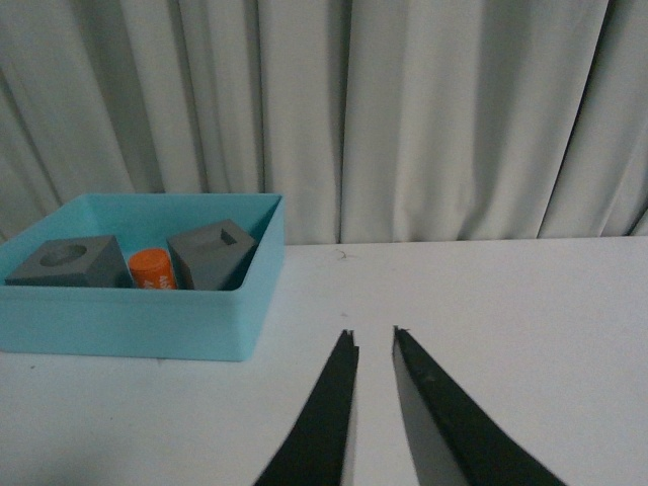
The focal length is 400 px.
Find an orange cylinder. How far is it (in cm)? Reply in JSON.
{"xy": [149, 265], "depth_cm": 45.6}
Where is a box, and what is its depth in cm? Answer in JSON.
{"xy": [237, 314], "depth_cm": 39.2}
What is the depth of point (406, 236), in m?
0.64
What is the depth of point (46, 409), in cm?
39.3
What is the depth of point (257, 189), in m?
0.59
